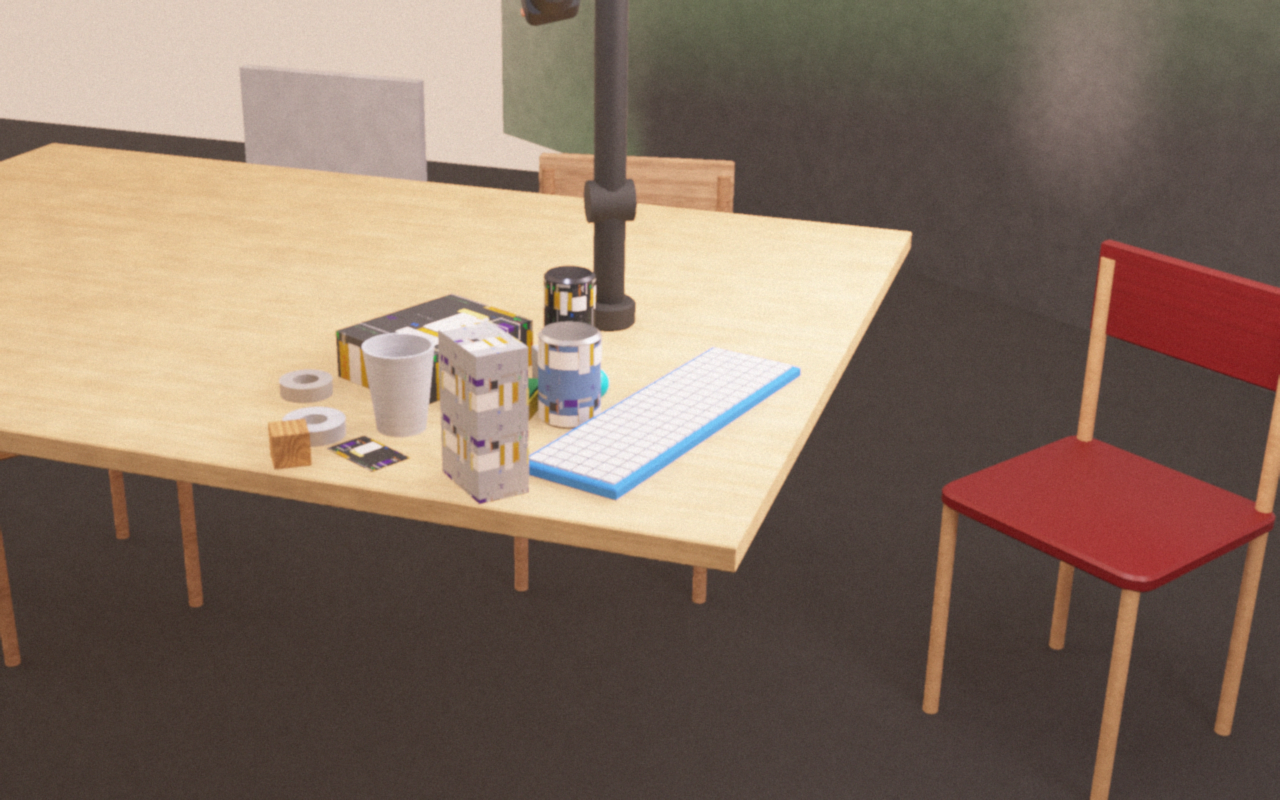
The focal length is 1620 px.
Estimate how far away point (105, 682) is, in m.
3.08
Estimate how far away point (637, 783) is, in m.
2.82
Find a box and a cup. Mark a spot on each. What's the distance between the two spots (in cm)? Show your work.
Box: at (484, 411), depth: about 166.9 cm
Cup: at (399, 381), depth: about 182.6 cm
Gap across the image: about 11.6 cm
Depth gap = 182.6 - 166.9 = 15.7 cm
Distance = sqrt(gap across the image^2 + depth gap^2) = sqrt(11.6^2 + 15.7^2) = 19.5 cm
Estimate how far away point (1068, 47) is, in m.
4.83
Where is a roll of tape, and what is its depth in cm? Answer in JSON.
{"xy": [321, 424], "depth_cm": 184.5}
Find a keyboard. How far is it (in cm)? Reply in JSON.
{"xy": [659, 423], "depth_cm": 187.1}
